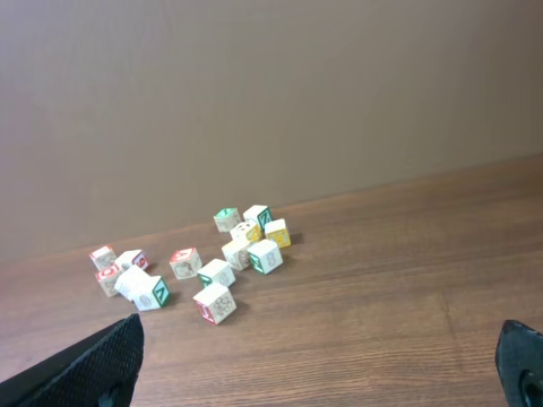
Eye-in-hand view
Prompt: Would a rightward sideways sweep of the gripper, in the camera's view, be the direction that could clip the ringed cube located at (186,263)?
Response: No.

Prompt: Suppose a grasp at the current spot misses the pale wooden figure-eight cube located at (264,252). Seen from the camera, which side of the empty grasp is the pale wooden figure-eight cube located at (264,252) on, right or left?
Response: Left.

